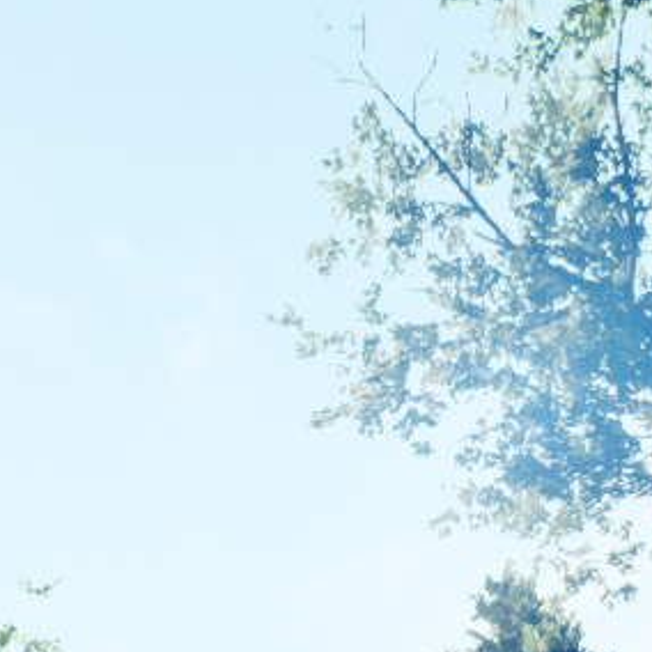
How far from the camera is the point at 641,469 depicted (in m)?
21.8

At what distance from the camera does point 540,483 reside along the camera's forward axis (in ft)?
74.2

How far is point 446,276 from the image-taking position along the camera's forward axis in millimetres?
17753

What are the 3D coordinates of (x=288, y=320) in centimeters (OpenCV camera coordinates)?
(-91, -1, 2352)

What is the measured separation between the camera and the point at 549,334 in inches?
763

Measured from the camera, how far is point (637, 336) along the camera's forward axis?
18.9m

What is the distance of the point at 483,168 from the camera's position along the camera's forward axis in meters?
19.1

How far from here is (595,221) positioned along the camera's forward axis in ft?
47.0

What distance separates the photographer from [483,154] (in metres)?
18.6

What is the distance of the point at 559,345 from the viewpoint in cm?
1816
